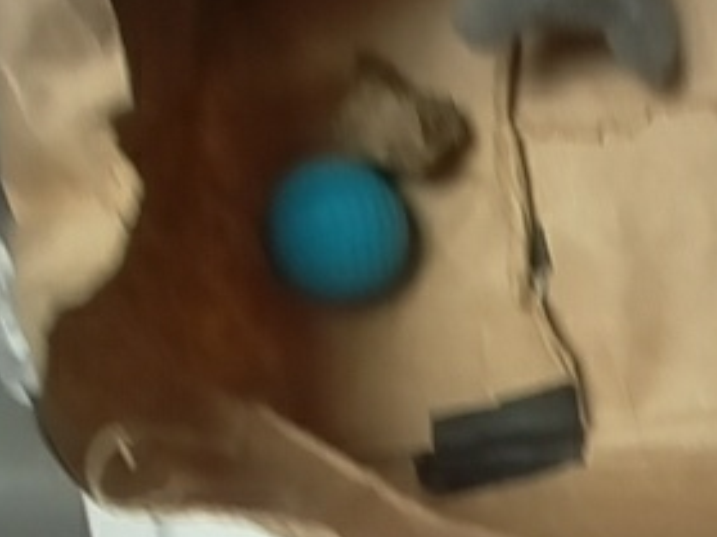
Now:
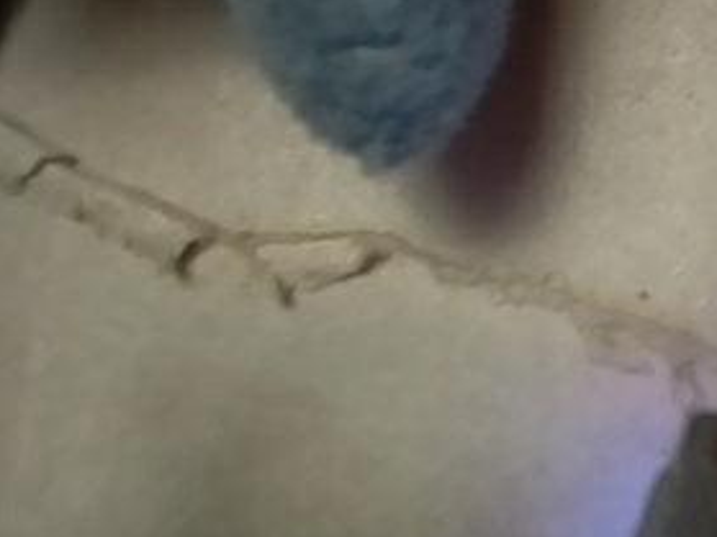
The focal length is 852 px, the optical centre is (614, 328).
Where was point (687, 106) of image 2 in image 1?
[714, 41]
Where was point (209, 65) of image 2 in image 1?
[581, 84]
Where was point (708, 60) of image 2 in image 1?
[714, 27]
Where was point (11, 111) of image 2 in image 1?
[529, 119]
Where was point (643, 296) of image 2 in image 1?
out of view
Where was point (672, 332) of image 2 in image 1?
out of view
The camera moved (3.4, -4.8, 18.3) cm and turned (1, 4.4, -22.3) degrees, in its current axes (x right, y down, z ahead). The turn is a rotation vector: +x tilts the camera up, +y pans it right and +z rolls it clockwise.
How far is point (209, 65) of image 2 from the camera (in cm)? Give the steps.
In image 1: (581, 84)
Lens distortion: too large to triangulate
Depth ≈ 7.1 cm
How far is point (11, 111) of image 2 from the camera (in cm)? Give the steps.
In image 1: (529, 119)
Lens distortion: too large to triangulate
Depth ≈ 7.2 cm
